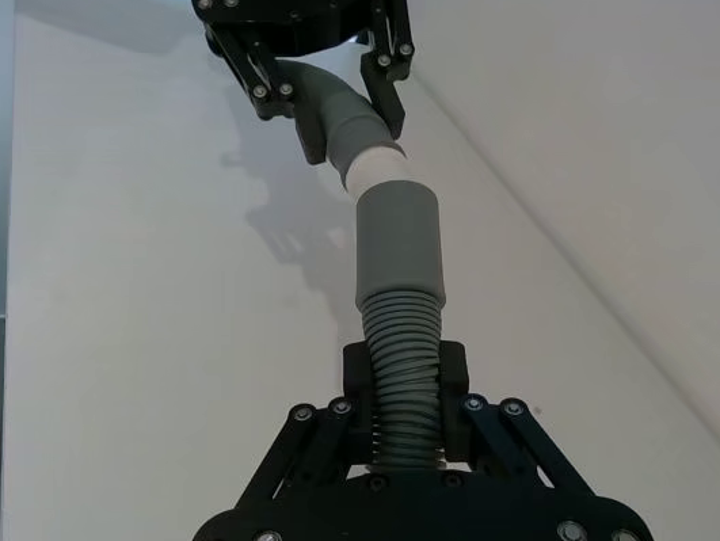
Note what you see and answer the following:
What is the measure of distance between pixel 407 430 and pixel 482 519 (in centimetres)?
5.1

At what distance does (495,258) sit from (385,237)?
29.9 cm

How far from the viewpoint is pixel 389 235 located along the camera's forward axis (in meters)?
0.18

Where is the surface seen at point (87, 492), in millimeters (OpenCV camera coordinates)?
(-121, 99, 236)

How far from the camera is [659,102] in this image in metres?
0.41

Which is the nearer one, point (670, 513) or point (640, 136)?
point (670, 513)

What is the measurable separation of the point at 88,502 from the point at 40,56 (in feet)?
1.37

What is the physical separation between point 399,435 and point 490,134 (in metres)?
0.51

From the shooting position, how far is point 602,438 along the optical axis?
330 mm

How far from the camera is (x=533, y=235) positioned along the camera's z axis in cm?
49.5

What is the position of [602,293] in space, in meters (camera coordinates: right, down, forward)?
(0.212, 0.020, 0.454)

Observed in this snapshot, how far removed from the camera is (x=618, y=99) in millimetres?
442

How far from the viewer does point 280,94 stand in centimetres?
21.5

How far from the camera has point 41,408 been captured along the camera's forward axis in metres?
0.26

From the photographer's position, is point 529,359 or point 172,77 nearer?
point 529,359

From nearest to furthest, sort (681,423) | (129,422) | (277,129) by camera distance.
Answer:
(129,422) → (681,423) → (277,129)

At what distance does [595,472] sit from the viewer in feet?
1.02

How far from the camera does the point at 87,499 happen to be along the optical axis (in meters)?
0.23

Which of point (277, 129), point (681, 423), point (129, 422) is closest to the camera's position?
point (129, 422)

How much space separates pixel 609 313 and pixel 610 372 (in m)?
0.07

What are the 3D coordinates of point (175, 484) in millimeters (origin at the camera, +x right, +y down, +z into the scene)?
(-87, 101, 250)

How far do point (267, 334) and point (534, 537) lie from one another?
0.26m
